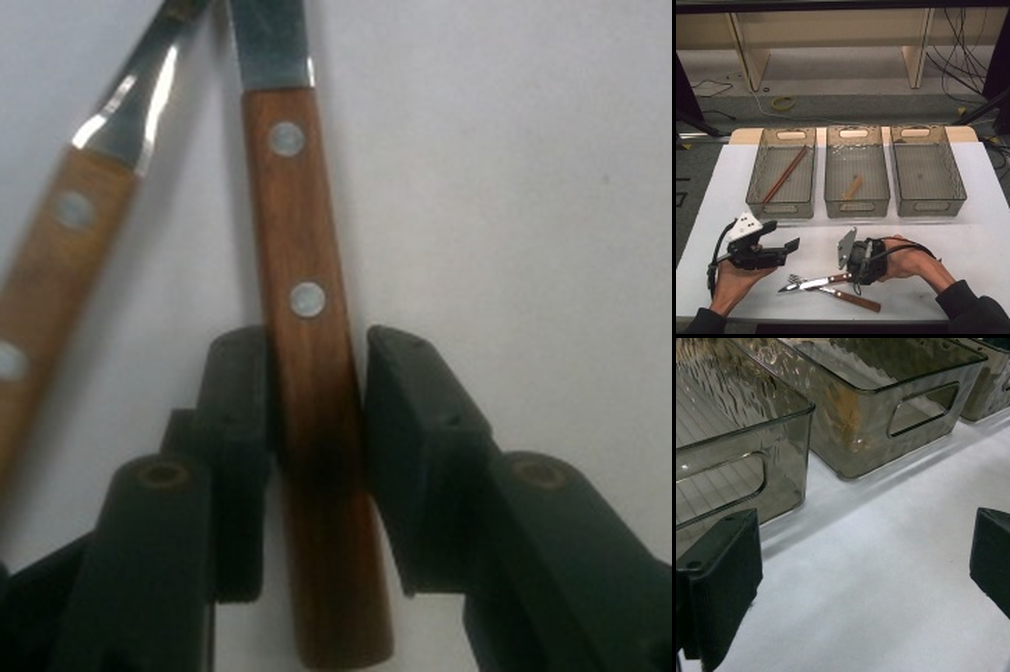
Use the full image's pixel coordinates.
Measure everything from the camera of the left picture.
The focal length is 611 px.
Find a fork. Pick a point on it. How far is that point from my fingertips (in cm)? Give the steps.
Where the fingertips would meet: at (310, 372), depth ≈ 11.2 cm
Fork: at (34, 323), depth ≈ 10.8 cm
Ahead = object depth - fingertip depth = 10.8 - 11.2 = -0.4 cm
Right of the fingertips ≈ -4.9 cm
Down from the fingertips ≈ -0.9 cm
Total distance = √(ahead² + right² + down²) = √((-0.4)² + (-4.9)² + (-0.9)²) = 5.0 cm
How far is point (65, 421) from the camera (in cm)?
11.1
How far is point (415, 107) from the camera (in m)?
0.118
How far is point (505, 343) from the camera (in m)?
0.115
